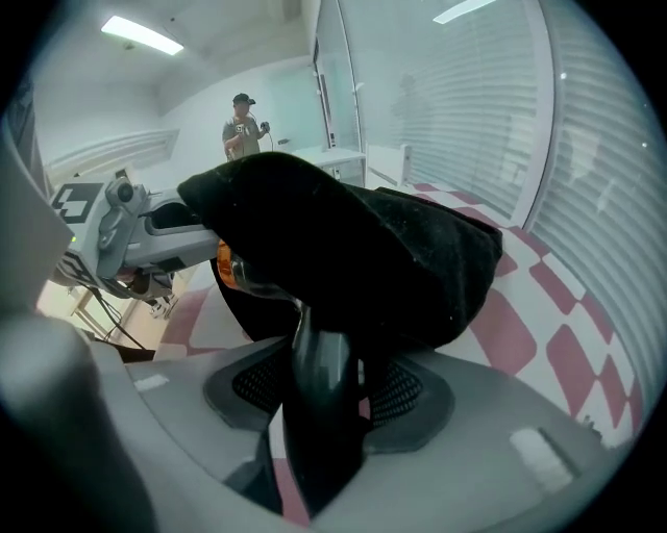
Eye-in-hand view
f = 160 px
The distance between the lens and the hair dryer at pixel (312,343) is 7.3 cm.
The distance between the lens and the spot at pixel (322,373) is 6.5 cm.
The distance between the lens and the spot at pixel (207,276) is 21.3 cm.
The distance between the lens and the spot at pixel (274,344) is 7.6 cm.
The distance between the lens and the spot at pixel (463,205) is 26.1 cm.
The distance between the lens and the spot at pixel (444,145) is 33.7 cm.
